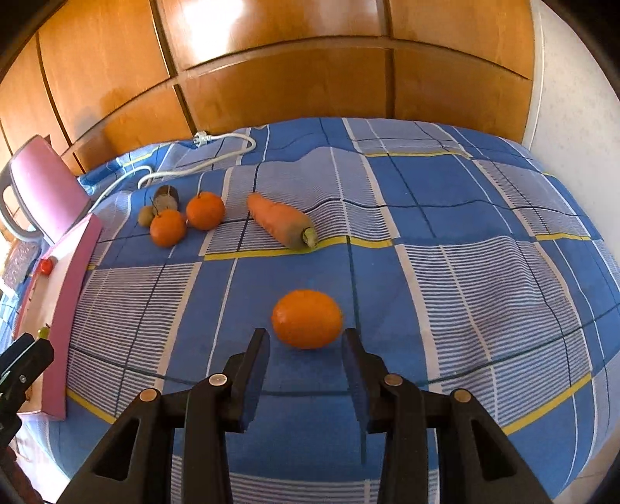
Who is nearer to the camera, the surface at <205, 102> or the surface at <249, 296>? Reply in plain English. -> Of the surface at <205, 102> and the surface at <249, 296>, the shallower in depth is the surface at <249, 296>.
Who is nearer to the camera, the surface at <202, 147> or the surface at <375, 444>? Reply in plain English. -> Of the surface at <202, 147> and the surface at <375, 444>, the shallower in depth is the surface at <375, 444>.
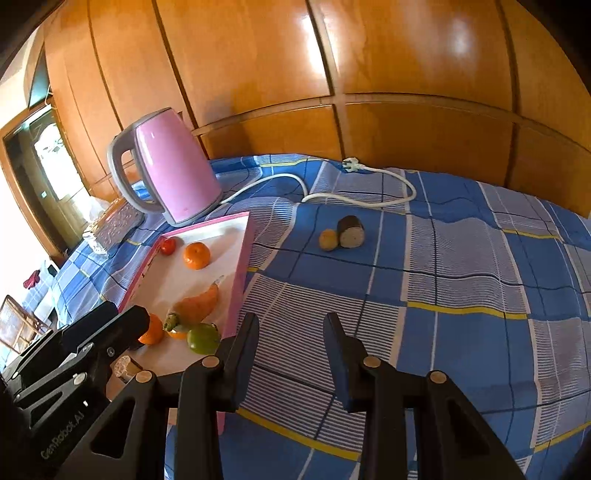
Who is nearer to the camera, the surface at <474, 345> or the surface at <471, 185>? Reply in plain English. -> Of the surface at <474, 345> and the surface at <471, 185>, the shallower in depth is the surface at <474, 345>.
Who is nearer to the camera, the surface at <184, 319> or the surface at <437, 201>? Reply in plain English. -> Of the surface at <184, 319> and the surface at <437, 201>, the shallower in depth is the surface at <184, 319>.
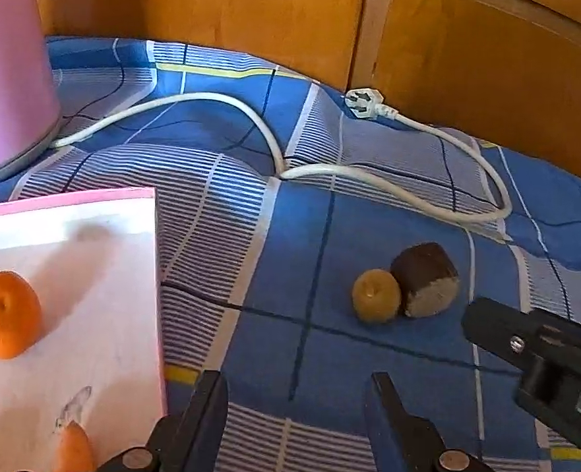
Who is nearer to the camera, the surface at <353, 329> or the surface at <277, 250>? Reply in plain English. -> Of the surface at <353, 329> and the surface at <277, 250>, the shallower in depth is the surface at <353, 329>.
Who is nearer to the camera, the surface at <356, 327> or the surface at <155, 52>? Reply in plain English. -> Of the surface at <356, 327> and the surface at <155, 52>, the shallower in depth is the surface at <356, 327>.
